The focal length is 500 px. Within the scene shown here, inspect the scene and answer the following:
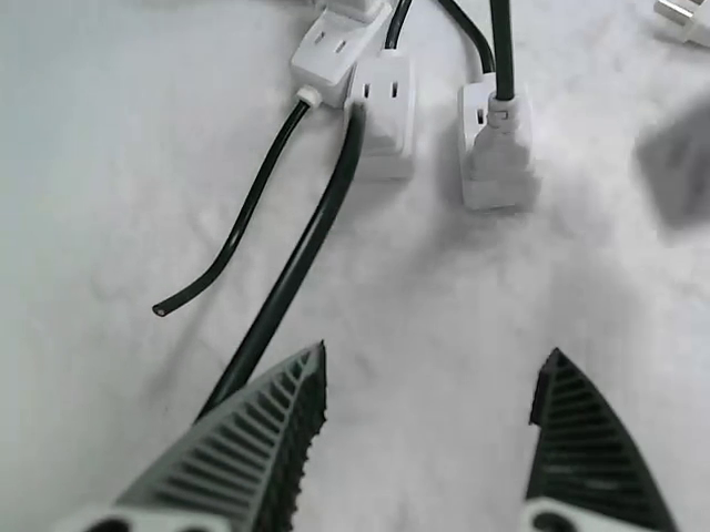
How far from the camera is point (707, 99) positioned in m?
0.187

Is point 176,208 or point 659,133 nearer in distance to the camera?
point 659,133

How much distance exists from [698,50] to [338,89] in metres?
0.138

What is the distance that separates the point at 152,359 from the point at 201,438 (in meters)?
0.115

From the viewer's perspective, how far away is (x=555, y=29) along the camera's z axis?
0.669 feet

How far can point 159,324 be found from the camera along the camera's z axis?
201 millimetres

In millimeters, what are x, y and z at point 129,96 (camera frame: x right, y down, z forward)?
(-100, -76, 237)

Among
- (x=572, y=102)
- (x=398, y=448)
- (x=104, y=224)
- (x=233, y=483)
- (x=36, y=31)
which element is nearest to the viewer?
(x=233, y=483)

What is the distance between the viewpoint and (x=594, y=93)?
19.5 centimetres

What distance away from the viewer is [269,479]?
0.284 feet

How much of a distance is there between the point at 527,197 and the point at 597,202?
0.025m

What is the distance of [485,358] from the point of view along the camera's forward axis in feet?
0.579

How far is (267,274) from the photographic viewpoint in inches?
7.82

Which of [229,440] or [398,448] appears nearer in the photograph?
[229,440]

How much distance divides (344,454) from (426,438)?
0.029 meters

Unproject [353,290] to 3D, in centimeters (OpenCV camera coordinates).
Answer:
(0.3, 1.2, 19.1)

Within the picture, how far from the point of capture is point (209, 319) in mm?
198
